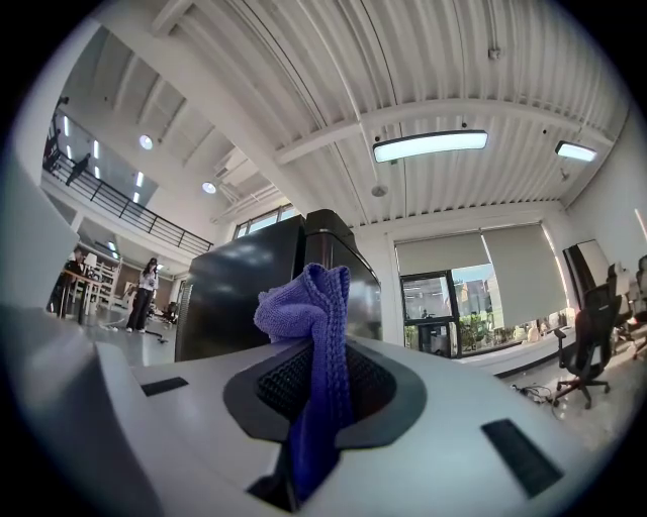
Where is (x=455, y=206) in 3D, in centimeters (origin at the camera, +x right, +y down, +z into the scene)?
(233.7, -100.9, 225.6)

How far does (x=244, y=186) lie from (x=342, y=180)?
5005 mm

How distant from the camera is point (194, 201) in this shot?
16.003 feet

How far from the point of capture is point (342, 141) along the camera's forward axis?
1480 mm

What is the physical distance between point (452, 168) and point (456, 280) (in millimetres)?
1878

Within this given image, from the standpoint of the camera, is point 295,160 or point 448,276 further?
point 448,276

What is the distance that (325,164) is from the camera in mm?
1772

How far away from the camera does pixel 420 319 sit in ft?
7.577

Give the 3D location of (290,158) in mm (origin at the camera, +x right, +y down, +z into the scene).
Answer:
(-419, -1140, 1476)

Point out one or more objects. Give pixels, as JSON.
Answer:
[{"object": "cloth", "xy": [315, 333]}]

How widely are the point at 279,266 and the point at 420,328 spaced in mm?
2101

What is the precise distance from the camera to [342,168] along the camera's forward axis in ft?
5.953

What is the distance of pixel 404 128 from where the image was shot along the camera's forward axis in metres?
1.249

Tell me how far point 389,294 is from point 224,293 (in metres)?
2.658

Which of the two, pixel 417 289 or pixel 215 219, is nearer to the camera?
pixel 417 289

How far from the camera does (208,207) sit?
5.496m

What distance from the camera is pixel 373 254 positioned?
2845mm

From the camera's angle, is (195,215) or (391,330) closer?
(391,330)
